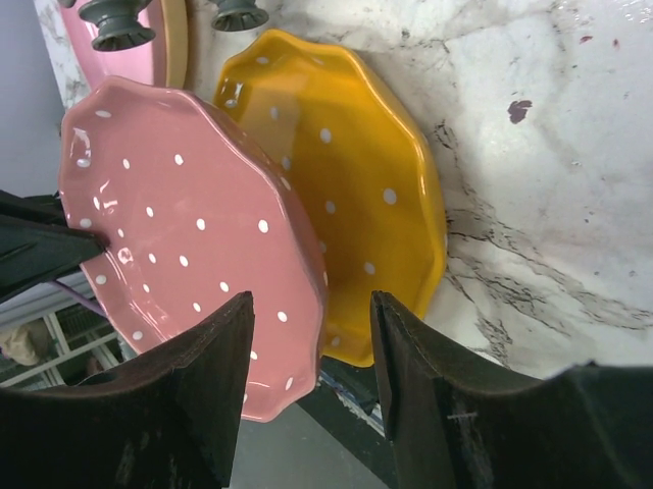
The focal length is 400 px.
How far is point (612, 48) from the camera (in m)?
0.127
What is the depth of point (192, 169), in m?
0.195
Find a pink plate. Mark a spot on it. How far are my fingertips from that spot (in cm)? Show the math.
Where the fingertips would meet: at (313, 299), depth ≈ 14.9 cm
Pink plate: at (202, 221), depth ≈ 20.6 cm
Ahead = object depth − fingertip depth = 20.6 − 14.9 = 5.7 cm
Right of the fingertips ≈ -6.0 cm
Down from the fingertips ≈ -3.3 cm
Total distance = √(ahead² + right² + down²) = √(5.7² + (-6.0)² + (-3.3)²) = 8.9 cm
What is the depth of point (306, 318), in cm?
18.2
